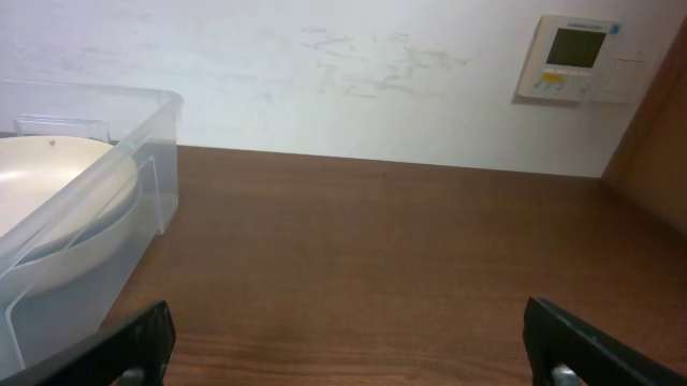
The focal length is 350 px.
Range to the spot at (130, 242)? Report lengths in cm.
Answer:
32.4 cm
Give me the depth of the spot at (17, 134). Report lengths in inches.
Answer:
14.9 in
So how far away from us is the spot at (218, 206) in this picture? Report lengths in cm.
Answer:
44.9 cm
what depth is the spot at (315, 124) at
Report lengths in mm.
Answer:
605 mm
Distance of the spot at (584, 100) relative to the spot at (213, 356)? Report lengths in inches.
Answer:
27.0 in
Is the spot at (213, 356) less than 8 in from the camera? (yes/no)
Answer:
no
